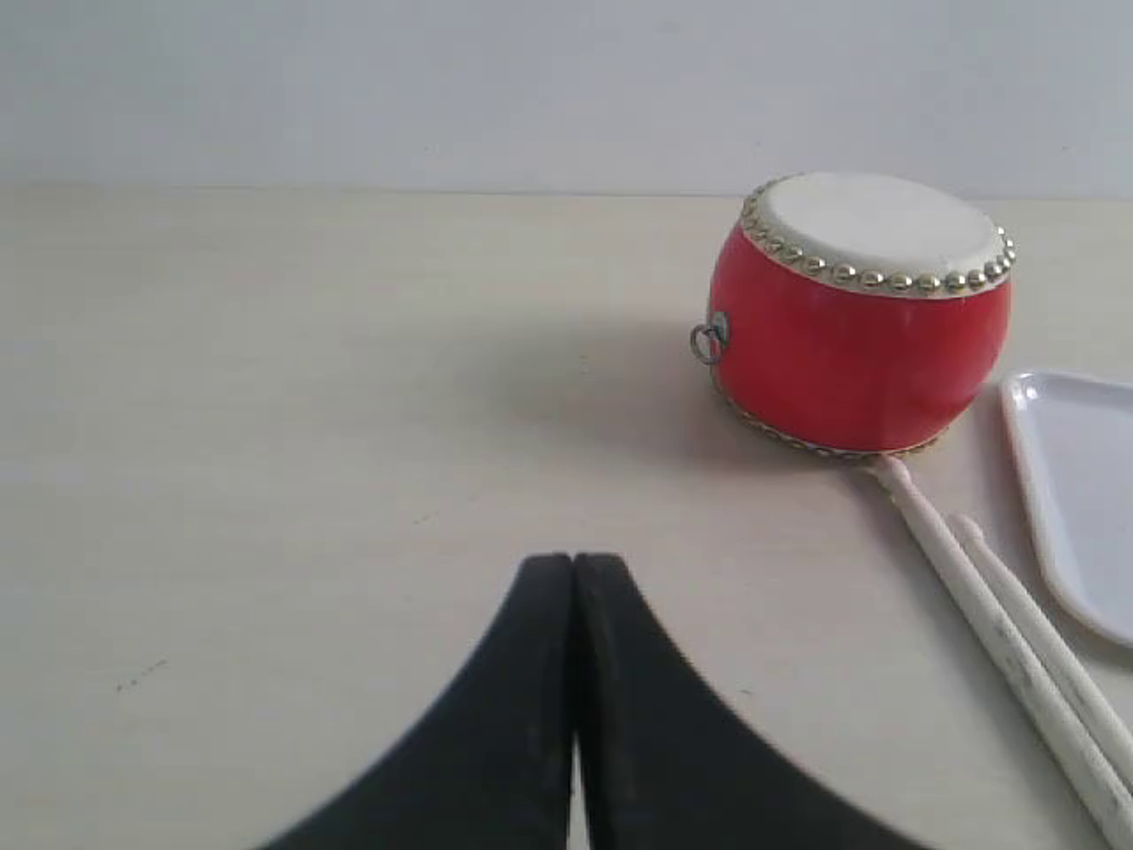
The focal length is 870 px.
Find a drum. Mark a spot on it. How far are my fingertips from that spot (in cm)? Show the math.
Where the fingertips would meet: at (575, 617), depth ≈ 12.0 cm
Drum: at (852, 335), depth ≈ 37.4 cm
Forward = object depth - fingertip depth = 37.4 - 12.0 = 25.4 cm
Right of the fingertips ≈ 12.2 cm
Down from the fingertips ≈ -5.3 cm
Distance = √(forward² + right² + down²) = √(25.4² + 12.2² + (-5.3)²) = 28.7 cm
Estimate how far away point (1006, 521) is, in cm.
39.4
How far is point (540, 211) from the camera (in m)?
0.643
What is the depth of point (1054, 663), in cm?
32.8
